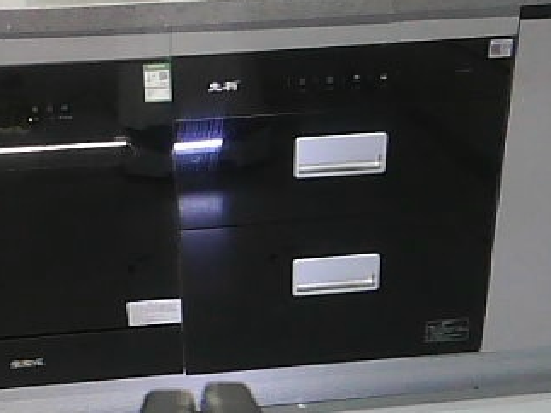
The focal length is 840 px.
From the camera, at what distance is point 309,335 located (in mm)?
1637

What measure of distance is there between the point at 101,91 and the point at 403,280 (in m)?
0.669

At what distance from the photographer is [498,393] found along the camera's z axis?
177.3 cm

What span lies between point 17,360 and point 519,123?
999mm

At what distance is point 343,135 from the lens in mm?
1490

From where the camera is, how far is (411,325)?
5.479 ft

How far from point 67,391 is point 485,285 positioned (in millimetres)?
824

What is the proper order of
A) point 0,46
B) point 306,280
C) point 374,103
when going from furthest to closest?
point 306,280 > point 374,103 > point 0,46

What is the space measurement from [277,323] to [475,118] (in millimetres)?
515

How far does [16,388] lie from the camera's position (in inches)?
61.17

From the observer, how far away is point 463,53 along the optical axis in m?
1.474

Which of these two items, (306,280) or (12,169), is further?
(306,280)

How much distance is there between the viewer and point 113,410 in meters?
1.622

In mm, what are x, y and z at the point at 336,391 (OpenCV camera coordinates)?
(122, 371, 1705)

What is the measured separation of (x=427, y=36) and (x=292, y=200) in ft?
1.166

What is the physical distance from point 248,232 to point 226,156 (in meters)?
0.154

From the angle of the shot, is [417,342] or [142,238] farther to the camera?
[417,342]

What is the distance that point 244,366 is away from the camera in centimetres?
163.7

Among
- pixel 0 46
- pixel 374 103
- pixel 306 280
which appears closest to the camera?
pixel 0 46

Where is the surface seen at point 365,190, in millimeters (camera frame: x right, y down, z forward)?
(160, -28, 1539)

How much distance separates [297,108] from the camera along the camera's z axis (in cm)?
145.6

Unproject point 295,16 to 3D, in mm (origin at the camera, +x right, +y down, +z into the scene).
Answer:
(32, -306, 1381)

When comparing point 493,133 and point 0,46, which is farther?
point 493,133
